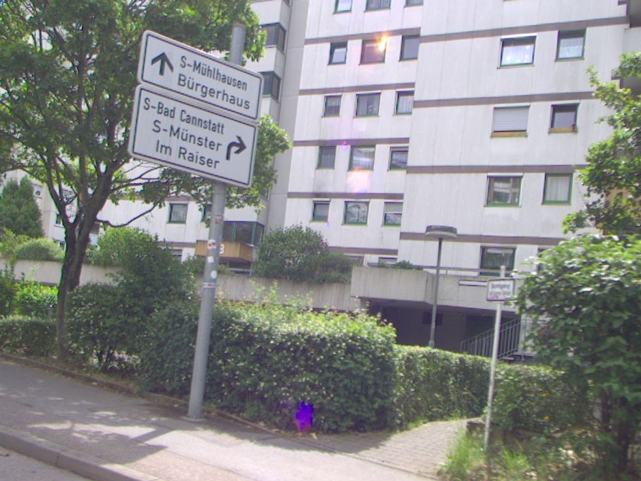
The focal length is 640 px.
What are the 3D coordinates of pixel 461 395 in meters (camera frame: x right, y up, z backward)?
(2.28, -2.41, -10.28)

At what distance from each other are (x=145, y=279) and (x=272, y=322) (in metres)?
2.39

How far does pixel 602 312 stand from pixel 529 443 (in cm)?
175

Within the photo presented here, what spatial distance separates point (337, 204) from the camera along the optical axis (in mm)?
34235

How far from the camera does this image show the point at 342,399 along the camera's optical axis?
734 cm

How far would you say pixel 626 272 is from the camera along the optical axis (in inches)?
208

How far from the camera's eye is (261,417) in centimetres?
736

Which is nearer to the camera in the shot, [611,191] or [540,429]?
[540,429]

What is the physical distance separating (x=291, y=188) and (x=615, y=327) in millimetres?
30347

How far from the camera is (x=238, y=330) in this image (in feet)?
24.8

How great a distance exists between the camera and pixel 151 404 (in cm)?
772

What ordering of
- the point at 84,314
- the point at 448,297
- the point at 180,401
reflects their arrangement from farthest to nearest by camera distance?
the point at 448,297 > the point at 84,314 > the point at 180,401

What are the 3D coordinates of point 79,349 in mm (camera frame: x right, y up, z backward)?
(-3572, -1552, -9363)

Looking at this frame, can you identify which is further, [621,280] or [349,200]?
[349,200]

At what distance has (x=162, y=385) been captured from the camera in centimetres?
838

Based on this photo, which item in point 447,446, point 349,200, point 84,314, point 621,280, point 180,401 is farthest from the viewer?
point 349,200

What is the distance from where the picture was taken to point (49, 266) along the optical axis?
31.5 m

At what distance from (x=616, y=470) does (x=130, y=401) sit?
17.9 ft

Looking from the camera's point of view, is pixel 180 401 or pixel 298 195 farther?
pixel 298 195

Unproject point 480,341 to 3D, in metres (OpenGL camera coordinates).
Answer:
(5.31, -3.26, -21.34)

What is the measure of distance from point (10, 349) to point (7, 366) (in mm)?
952

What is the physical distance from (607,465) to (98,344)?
23.0ft

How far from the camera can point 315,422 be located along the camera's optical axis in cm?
744
